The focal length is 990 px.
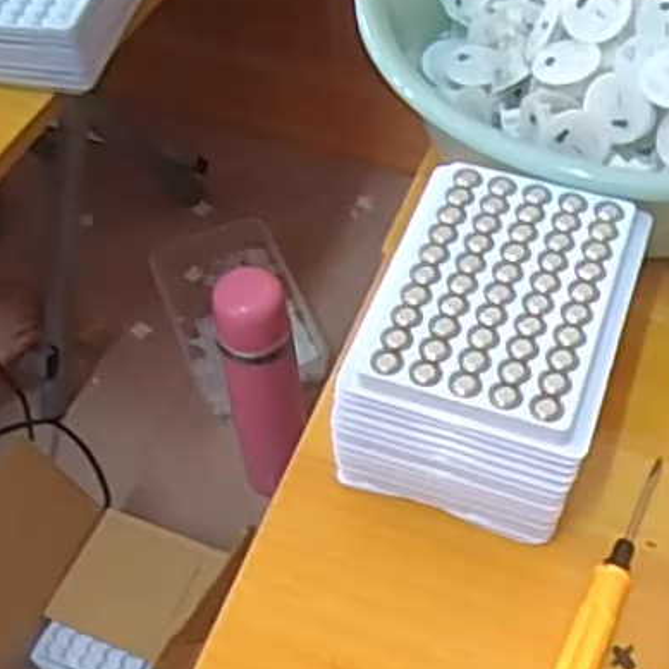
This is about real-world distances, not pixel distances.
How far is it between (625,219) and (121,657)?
0.529 metres

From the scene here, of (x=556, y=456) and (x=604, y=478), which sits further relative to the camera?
(x=604, y=478)

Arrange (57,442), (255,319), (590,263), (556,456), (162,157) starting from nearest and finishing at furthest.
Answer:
(556,456)
(590,263)
(255,319)
(57,442)
(162,157)

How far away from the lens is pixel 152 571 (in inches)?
33.06

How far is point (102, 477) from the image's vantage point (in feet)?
3.244

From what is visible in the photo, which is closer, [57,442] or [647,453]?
[647,453]

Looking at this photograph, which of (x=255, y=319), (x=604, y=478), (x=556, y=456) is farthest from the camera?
(x=255, y=319)

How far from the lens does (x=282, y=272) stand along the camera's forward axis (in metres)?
1.109

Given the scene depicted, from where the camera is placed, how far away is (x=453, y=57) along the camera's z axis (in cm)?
52.3

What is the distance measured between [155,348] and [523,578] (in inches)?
28.17

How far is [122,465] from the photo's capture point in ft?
3.297

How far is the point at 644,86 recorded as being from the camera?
17.95 inches

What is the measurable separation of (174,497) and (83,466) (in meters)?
0.095

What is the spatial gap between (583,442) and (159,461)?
2.364 feet

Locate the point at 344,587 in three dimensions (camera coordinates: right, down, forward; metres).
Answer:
(0.004, 0.106, 0.413)

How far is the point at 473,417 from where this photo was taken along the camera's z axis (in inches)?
14.33

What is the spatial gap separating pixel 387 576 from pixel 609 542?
95mm

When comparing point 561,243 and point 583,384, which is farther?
point 561,243

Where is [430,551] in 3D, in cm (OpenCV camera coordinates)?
(4.1, 9.3, 42.3)

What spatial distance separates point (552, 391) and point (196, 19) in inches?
32.14

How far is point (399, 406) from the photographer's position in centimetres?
37.4

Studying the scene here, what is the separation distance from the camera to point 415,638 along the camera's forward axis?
39.9 cm

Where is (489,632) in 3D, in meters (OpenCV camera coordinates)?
(0.063, 0.121, 0.399)
